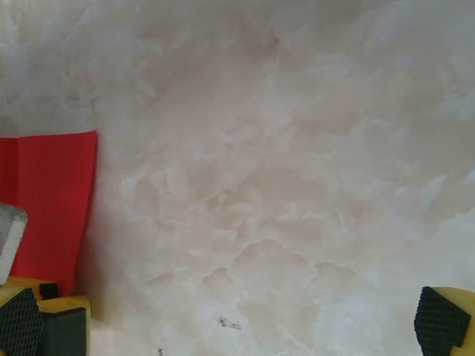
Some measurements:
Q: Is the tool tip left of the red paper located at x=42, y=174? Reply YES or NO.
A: NO.
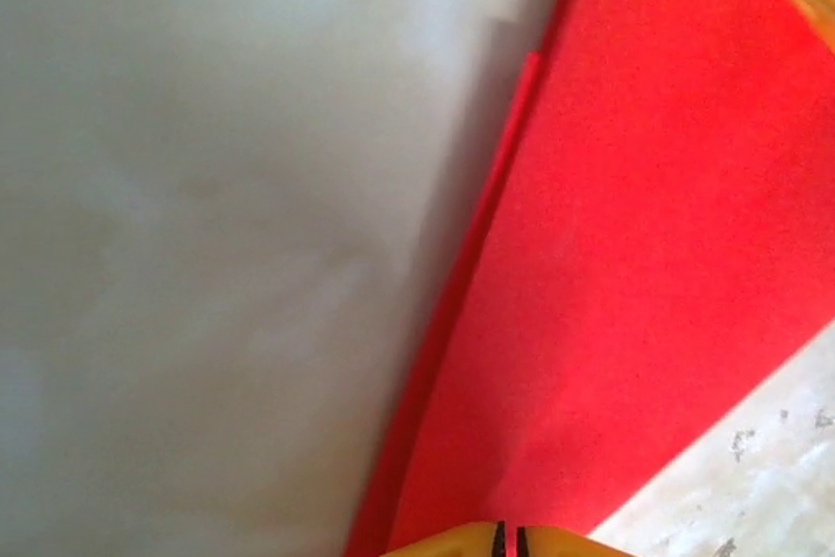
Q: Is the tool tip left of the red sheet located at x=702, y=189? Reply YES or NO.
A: YES.
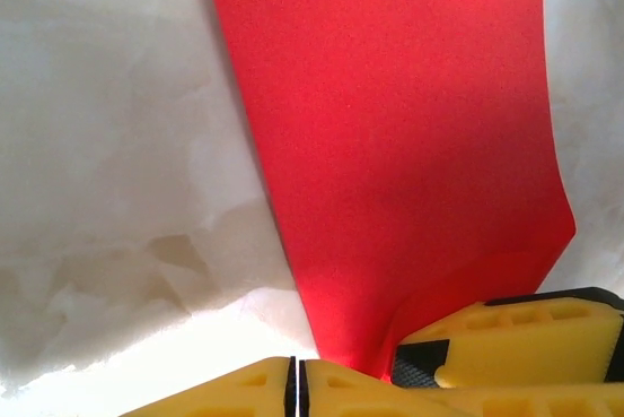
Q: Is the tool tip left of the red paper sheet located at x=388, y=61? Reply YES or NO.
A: YES.
